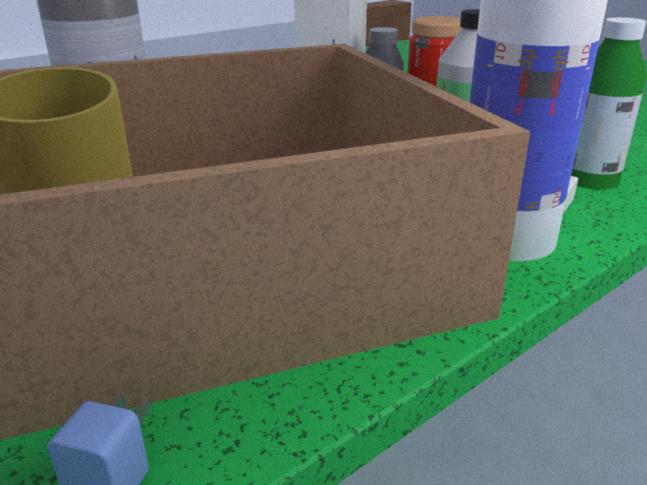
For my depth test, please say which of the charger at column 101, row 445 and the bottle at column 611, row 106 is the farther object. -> the bottle
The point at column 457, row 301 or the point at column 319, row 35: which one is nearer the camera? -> the point at column 457, row 301
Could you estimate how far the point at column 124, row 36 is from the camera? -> 47.3 cm
